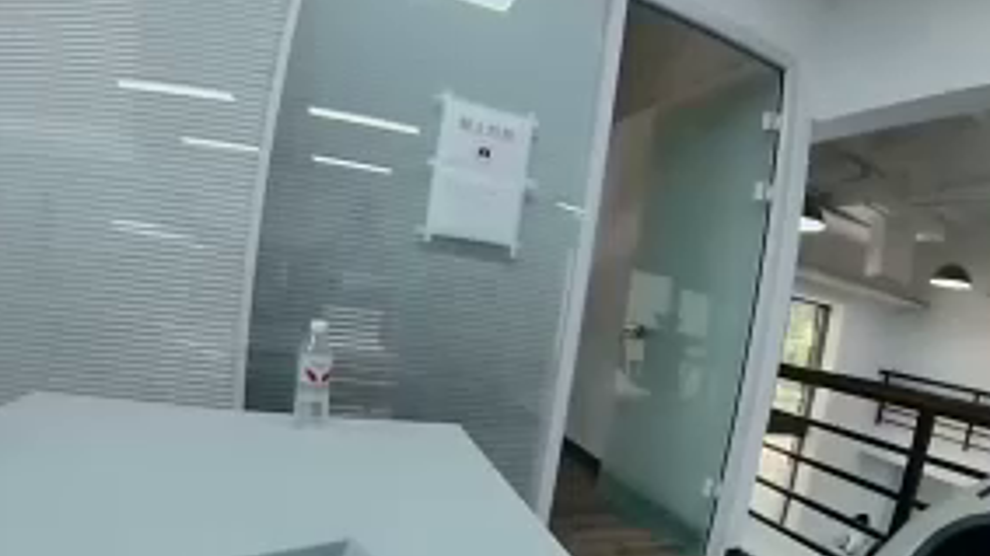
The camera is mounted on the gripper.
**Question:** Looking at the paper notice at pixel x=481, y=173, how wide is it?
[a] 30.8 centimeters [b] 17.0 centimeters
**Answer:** a

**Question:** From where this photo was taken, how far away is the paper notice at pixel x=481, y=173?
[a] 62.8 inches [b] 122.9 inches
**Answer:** a

